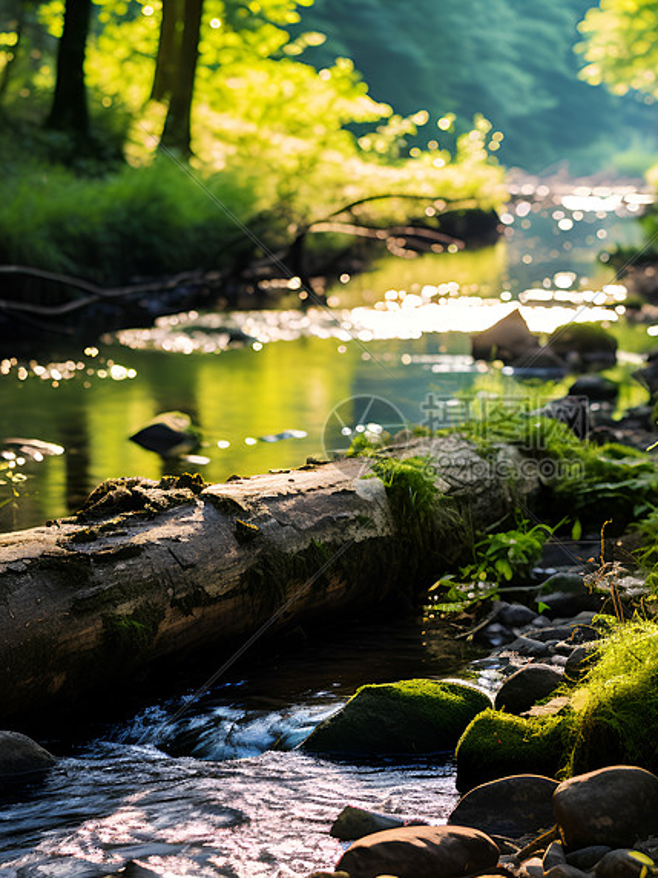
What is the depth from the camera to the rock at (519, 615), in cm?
522.7
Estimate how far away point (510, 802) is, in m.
3.31
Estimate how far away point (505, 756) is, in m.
3.59
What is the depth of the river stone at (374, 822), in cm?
329.7
